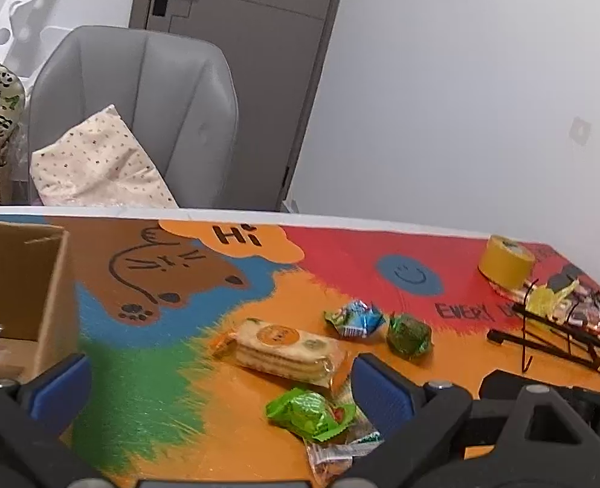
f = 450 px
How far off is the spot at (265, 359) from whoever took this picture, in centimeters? Approximately 32.3 centimeters.
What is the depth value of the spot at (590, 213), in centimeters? Close to 84.9 centimeters.
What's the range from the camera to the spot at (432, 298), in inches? Approximately 20.5 inches.
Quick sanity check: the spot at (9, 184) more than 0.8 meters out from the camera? Yes.
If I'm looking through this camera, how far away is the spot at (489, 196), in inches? Close to 44.7 inches.
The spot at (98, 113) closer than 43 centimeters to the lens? No.
